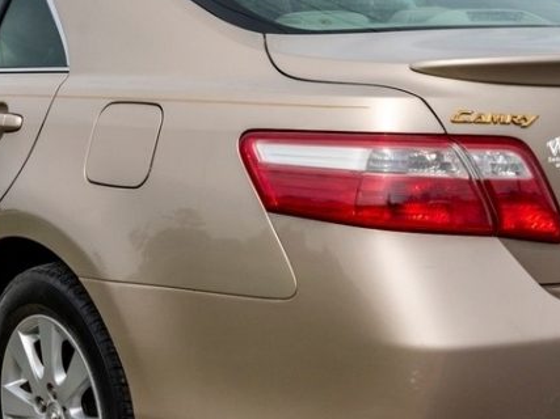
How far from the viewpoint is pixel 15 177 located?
9.41ft

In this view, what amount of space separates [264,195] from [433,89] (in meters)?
0.38

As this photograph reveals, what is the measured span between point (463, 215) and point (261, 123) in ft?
1.45

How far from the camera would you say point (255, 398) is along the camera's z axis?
236 centimetres

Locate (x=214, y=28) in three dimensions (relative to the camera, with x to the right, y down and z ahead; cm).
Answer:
(-15, -41, 265)

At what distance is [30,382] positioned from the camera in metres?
2.93

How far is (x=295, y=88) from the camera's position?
2.37m

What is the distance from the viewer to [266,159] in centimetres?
232

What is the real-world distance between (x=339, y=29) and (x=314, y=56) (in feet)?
0.87

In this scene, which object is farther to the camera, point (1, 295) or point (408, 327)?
point (1, 295)

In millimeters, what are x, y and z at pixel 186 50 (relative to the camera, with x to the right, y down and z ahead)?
(-209, -357, 2653)

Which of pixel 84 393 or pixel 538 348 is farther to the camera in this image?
pixel 84 393

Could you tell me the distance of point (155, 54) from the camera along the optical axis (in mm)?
2716

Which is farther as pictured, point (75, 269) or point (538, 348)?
point (75, 269)

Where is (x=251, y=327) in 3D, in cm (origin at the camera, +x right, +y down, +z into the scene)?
(-6, 23, 232)

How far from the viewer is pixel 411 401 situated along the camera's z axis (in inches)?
84.9

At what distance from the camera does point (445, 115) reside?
2240 mm

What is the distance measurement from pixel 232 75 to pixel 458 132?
1.73 feet

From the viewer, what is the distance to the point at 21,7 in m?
3.22

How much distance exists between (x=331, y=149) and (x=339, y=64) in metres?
0.22

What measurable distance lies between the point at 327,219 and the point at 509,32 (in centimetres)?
81
